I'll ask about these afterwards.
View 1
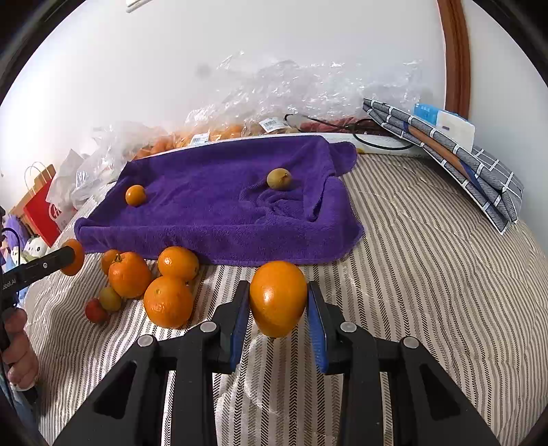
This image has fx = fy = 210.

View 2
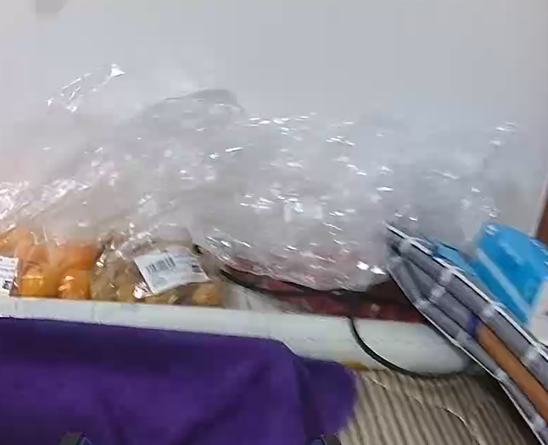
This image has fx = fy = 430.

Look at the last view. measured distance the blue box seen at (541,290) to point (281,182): 24 centimetres.
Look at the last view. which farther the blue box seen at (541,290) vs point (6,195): Point (6,195).
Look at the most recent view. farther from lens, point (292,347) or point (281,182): Point (281,182).
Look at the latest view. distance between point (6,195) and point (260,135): 25 centimetres.
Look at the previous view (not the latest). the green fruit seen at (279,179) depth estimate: 23 centimetres.
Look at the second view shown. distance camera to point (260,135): 38 centimetres.
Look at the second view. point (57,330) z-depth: 25 centimetres.
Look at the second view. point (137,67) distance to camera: 38 centimetres.
